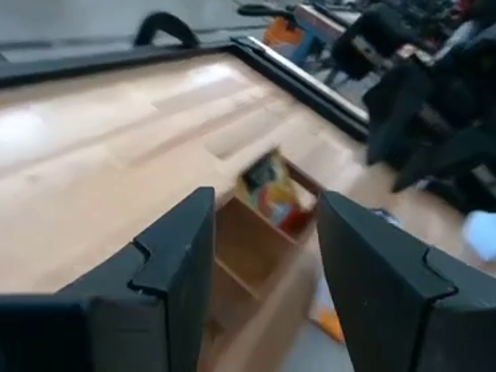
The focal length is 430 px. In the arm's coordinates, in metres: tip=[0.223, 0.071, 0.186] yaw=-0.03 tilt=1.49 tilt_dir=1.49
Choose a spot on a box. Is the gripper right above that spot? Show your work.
Box: pixel (264, 219)
Spot straight below the gripper: below the image
Offset right in the image: about 0.081 m
Offset up in the image: about 0.202 m
Image right, in the arm's axes = (cos(yaw), sin(yaw)) = (cos(-0.03), sin(-0.03)) = (1.000, -0.030)
Image up, in the arm's axes = (-sin(yaw), cos(yaw)) = (0.030, 1.000)
Move = offset right * image right + offset up * image up = 0.081 * (1.000, -0.030) + 0.202 * (0.030, 1.000) = (0.087, 0.200) m
New position = tip + move = (0.223, 0.071) + (0.087, 0.200) = (0.310, 0.271) m
Distance to move = sqrt(0.087^2 + 0.200^2) = 0.218 m
Lined up (within 0.02 m)? 0.218 >= 0.02, so no
